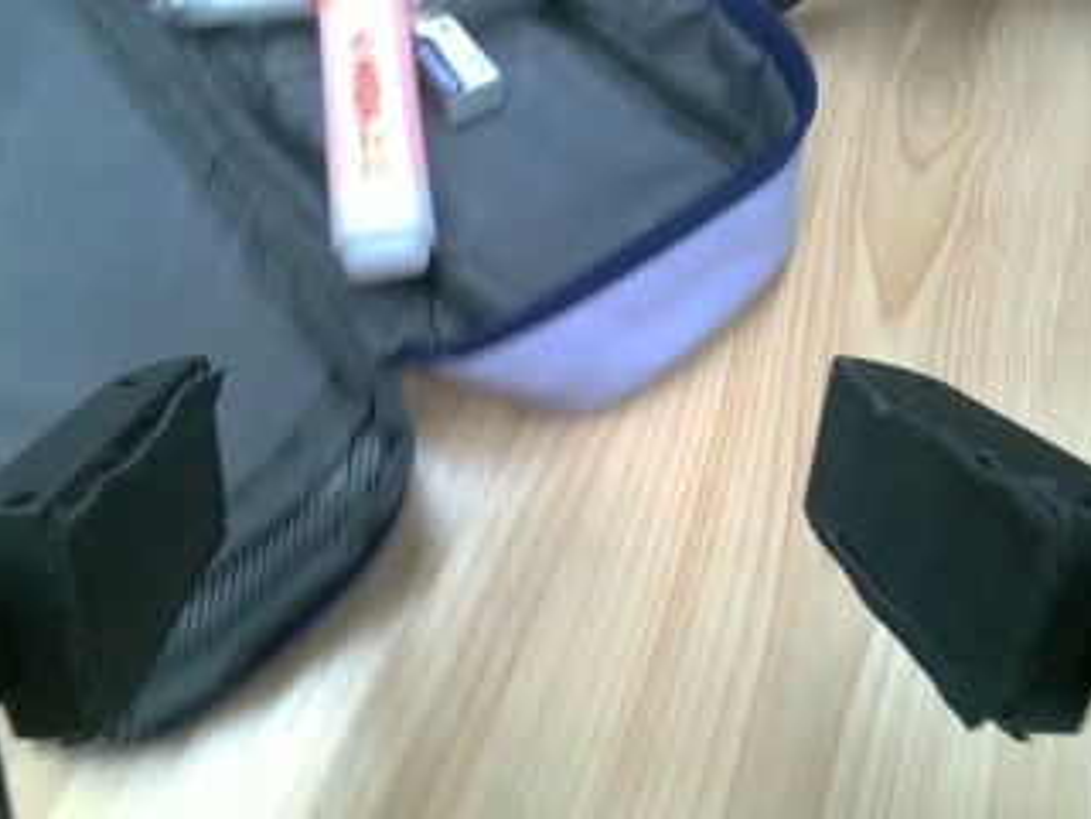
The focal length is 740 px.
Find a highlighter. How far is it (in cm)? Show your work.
Location: (383, 220)
Opposite edges: (328, 143), (420, 136)
Span in the image = √((420 − 328)² + (143 − 136)²) = 92 px
True span ≈ 2.3 cm
Depth = focal length × true span ÷ span in the image = 740 × 2.3 ÷ 92 = 18.5 cm
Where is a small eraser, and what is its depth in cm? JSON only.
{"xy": [458, 69], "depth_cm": 21.3}
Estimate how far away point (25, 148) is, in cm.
18.5
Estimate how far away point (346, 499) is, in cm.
14.3
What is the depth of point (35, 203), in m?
0.180
